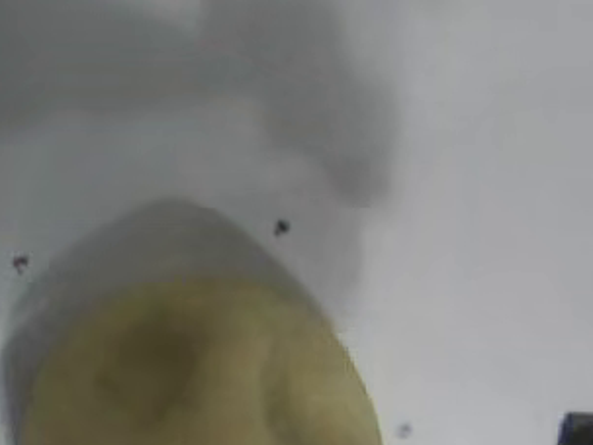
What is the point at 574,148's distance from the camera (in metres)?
0.197

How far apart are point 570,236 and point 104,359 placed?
0.091 metres

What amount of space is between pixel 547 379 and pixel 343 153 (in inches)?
2.28

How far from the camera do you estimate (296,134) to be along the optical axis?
0.189 meters

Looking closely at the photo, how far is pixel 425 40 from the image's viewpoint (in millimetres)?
192

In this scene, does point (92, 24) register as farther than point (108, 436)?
Yes

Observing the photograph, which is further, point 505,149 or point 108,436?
point 505,149

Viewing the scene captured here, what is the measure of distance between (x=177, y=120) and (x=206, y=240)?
2.3 cm

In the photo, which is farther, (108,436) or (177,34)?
(177,34)

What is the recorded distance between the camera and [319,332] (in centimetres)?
18.5

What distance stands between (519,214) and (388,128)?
0.098 ft

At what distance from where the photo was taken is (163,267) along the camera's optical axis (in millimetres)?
187

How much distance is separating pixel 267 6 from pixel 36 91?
4.6cm

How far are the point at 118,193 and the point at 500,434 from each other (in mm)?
86

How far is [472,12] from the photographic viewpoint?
0.633 feet

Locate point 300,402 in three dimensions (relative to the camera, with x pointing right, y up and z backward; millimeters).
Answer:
(1, -31, -172)

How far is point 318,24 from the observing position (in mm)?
189

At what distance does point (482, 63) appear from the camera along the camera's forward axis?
0.194 meters

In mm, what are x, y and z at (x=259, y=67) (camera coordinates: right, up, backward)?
(-7, 29, -188)

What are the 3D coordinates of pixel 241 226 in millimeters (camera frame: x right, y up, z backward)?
(-10, -1, -189)

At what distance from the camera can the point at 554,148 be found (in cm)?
19.6
